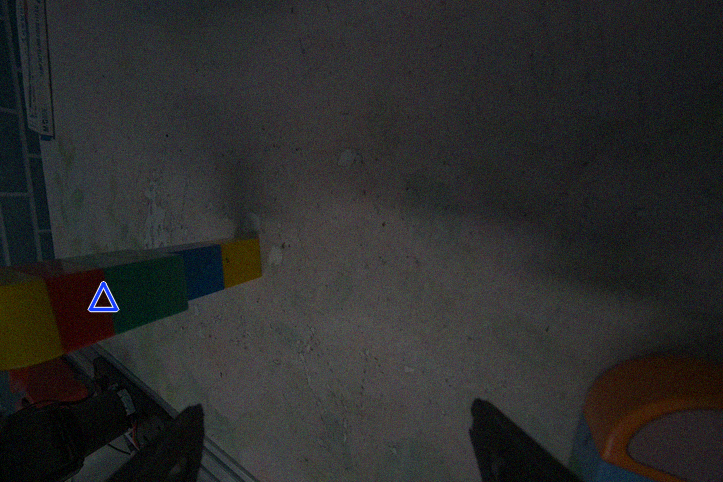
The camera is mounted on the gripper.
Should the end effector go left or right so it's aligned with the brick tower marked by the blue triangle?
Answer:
Left
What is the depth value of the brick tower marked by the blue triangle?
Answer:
Roughly 5.3 inches
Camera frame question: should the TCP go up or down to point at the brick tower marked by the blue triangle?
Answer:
Up
